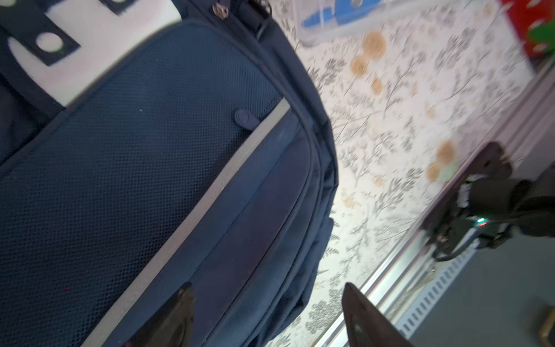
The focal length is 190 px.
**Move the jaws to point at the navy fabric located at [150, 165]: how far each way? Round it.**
0.08 meters to the left and 0.04 meters up

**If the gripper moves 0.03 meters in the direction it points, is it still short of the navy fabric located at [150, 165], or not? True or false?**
true

